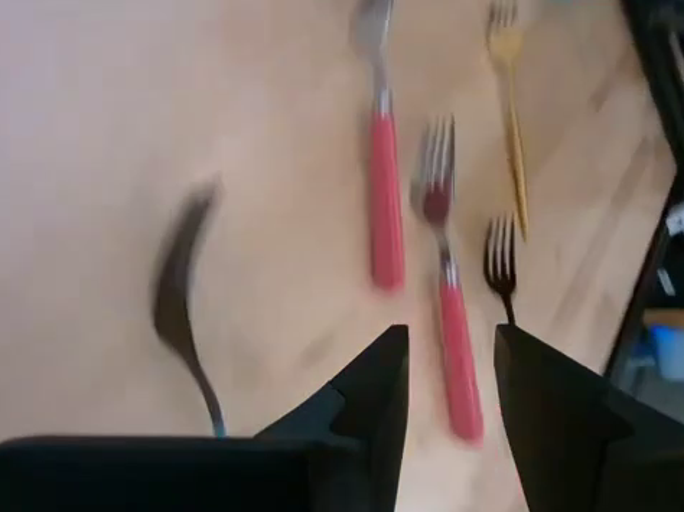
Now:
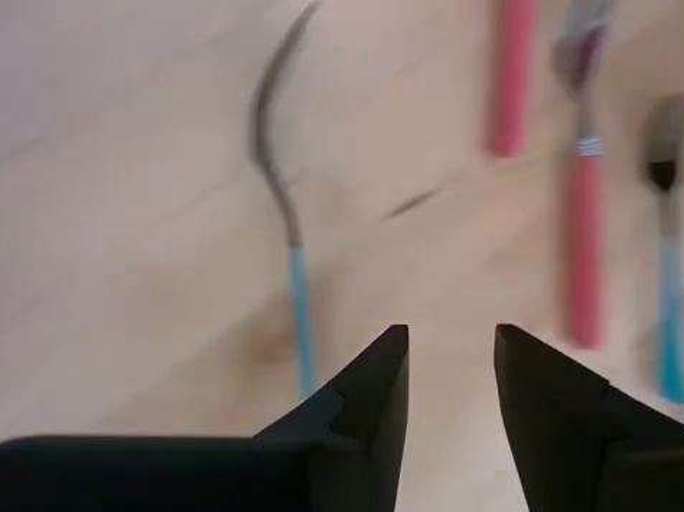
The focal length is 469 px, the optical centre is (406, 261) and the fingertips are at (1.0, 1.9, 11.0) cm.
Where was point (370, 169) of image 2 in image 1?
[276, 324]
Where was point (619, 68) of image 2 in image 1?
[459, 199]
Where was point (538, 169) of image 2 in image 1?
[413, 295]
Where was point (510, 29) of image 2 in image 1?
[382, 181]
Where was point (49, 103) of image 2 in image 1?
out of view
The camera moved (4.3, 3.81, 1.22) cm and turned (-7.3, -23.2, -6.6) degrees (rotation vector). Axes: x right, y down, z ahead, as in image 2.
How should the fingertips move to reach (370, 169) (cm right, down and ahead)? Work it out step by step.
In image 1: (276, 324)
Lens distortion: small
Corrected for the turn = (276, 324) rotated by (7.3, 23.2, 6.6) degrees = (467, 258)
Parallax in x = 467 - 370 = 97 px
Pixels from centre = 467 - 406 = 61 px
Depth = (focal length · move right - pixels from centre · move ahead) / parallax = (469 · 4.3 - 61 · 1.22) / 97 = (2016.7 - 74.42) / 97 = 1942.28 / 97 = 20.0 cm
Right of the camera = (x - centre x) · depth / focal length = (370 - 406) · 20.0 / 469 = -1.5 cm
Down from the camera = (y - centre y) · depth / focal length = (169 - 261) · 20.0 / 469 = -3.9 cm
Offset = (right, down, depth) - fingertips = (-1.5, -3.9, 20.0) - (1.0, 1.9, 11.0) = (-2.5, -5.8, 9.0) cm
Between the fingers? no
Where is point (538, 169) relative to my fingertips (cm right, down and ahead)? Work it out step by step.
In image 1: (413, 295)
Lens distortion: small
Corrected for the turn = (413, 295) rotated by (7.3, 23.2, 6.6) degrees = (614, 247)
Parallax in y = 247 - 169 = 78 px
Pixels from centre = 247 - 261 = -14 px
Depth = (focal length · move down - pixels from centre · move ahead) / parallax = (469 · 3.81 - (-14) · 1.22) / 78 = (1786.89 - (-17.08)) / 78 = 1803.97 / 78 = 23.1 cm
Right of the camera = (x - centre x) · depth / focal length = (538 - 406) · 23.1 / 469 = 6.5 cm
Down from the camera = (y - centre y) · depth / focal length = (169 - 261) · 23.1 / 469 = -4.5 cm
Offset = (right, down, depth) - fingertips = (6.5, -4.5, 23.1) - (1.0, 1.9, 11.0) = (5.5, -6.4, 12.1) cm
Between the fingers? no
